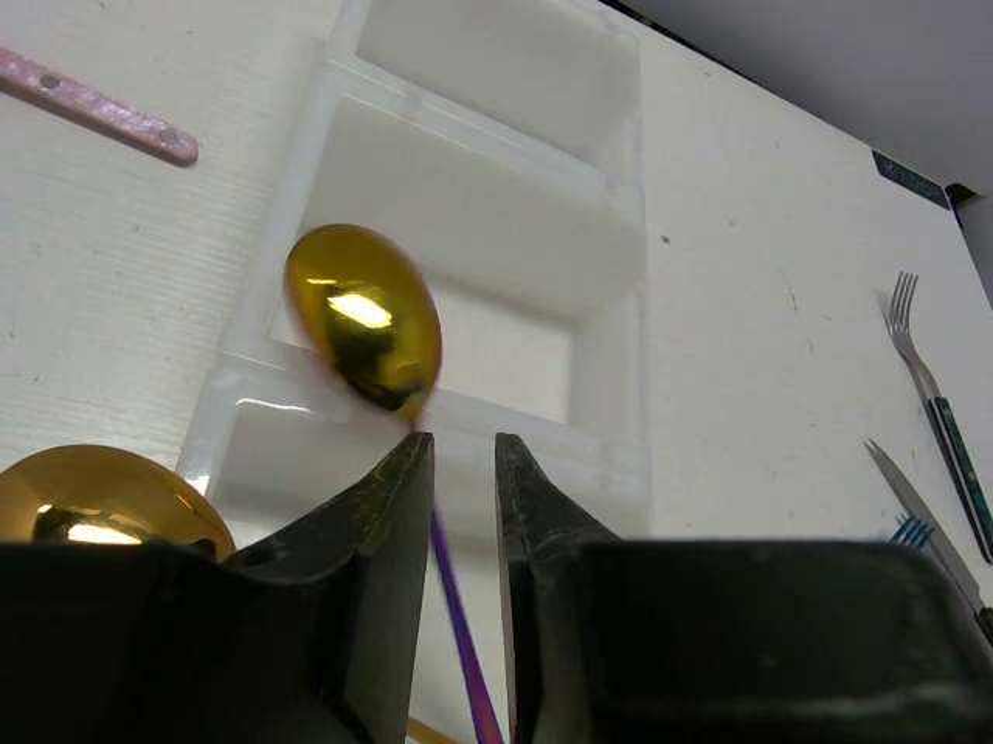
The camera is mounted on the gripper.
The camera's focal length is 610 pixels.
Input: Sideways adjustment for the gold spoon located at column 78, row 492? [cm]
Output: The sideways correction needed to align the end effector with the gold spoon located at column 78, row 492 is 8.0 cm left.
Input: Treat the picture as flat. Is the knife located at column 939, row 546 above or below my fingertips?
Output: In the picture, the knife located at column 939, row 546 is below the fingertips.
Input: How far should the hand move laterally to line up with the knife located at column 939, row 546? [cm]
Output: Compared with the fingertips, the knife located at column 939, row 546 sits off to the side by 29.1 cm right.
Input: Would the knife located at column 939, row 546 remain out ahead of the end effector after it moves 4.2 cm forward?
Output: Yep
